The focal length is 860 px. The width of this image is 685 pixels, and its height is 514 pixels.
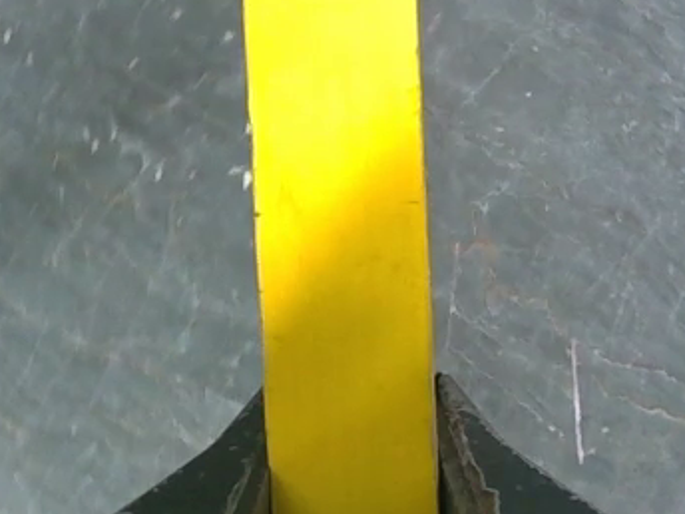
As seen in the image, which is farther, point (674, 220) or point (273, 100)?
point (674, 220)

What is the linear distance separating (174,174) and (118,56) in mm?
60

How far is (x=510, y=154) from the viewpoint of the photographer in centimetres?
46.9

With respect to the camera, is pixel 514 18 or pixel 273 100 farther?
pixel 514 18

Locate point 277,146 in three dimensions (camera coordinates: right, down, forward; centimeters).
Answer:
(-0.7, -1.3, 10.1)

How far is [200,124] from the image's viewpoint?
16.51 inches

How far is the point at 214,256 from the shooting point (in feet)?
1.372

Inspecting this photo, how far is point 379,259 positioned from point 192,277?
12.71 inches

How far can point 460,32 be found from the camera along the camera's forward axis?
0.464m

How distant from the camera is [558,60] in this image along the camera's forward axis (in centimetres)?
48.2

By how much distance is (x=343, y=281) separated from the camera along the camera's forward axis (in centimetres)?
10.1

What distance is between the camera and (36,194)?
1.297ft

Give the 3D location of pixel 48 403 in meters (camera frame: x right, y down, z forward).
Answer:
(-0.133, 0.067, 0.392)

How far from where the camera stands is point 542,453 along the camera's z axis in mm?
467

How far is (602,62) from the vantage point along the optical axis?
1.607 feet

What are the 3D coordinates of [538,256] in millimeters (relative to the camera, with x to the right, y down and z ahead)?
(109, 0, 472)

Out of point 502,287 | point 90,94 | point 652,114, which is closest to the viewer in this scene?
point 90,94

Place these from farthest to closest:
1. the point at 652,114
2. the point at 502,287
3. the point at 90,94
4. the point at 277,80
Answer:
the point at 652,114
the point at 502,287
the point at 90,94
the point at 277,80

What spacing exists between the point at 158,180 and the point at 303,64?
1.057ft

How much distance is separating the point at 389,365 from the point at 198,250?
324mm

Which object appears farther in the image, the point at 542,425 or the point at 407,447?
the point at 542,425

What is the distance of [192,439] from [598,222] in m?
0.253

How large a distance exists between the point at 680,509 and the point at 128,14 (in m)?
0.405
